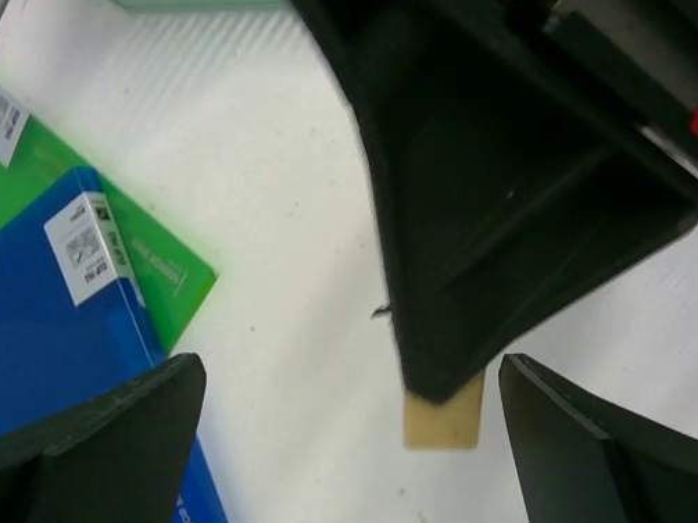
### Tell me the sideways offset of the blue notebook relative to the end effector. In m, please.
left 0.26

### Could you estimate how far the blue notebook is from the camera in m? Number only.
0.44

